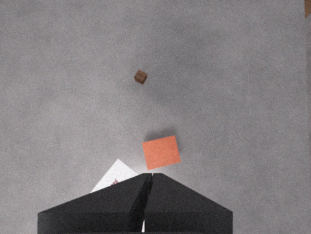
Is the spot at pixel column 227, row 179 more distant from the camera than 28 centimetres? Yes
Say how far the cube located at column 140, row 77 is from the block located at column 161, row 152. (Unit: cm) approx 18.7 centimetres
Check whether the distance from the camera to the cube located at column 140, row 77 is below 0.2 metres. No
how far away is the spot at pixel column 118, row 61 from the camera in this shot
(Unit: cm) 43.1 centimetres from the camera.
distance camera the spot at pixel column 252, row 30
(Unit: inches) Roughly 18.1 inches from the viewpoint.
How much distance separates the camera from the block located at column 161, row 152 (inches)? The depth is 12.8 inches.
